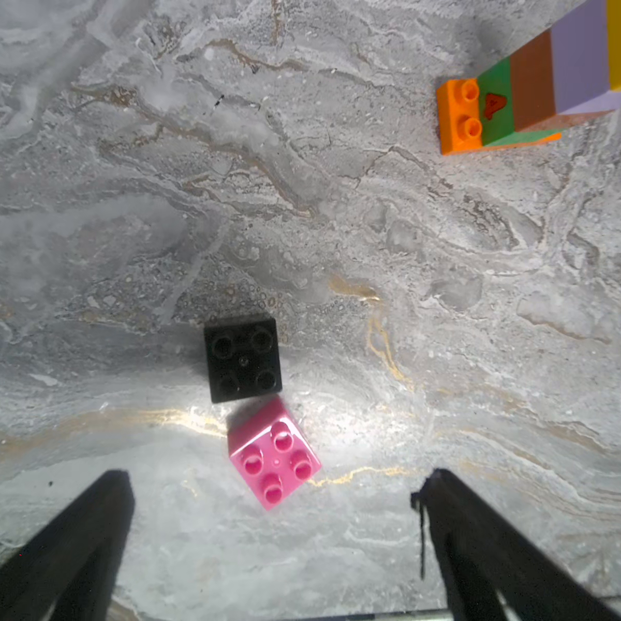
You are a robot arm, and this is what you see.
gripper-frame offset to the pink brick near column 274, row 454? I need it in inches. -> left 0.1, down 1.8, forward 1.9
